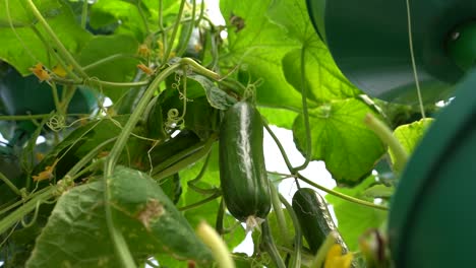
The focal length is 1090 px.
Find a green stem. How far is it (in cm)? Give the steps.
Pixel: (305, 113)
Opposite edges: (303, 47), (306, 166)
Size in the image = √((306 − 303)² + (166 − 47)²) = 119 px
Actual size ≈ 14.7 cm
Depth = focal length × actual size / size in the image = 1090 × 14.7 / 119 = 134.6 cm
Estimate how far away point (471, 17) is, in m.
1.04
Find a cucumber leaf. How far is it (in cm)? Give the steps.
Pixel: (341, 139)
Opposite edges: (312, 109), (370, 171)
Size in the image = √((370 − 312)² + (171 − 109)²) = 85 px
Actual size ≈ 12.1 cm
Depth = focal length × actual size / size in the image = 1090 × 12.1 / 85 = 155.2 cm
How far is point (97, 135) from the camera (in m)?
1.34
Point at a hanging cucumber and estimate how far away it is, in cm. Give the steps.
Pixel: (243, 164)
Opposite edges: (238, 103), (249, 226)
Size in the image = √((249 − 238)² + (226 − 103)²) = 123 px
Actual size ≈ 13.6 cm
Depth = focal length × actual size / size in the image = 1090 × 13.6 / 123 = 120.5 cm
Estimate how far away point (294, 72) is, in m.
1.54
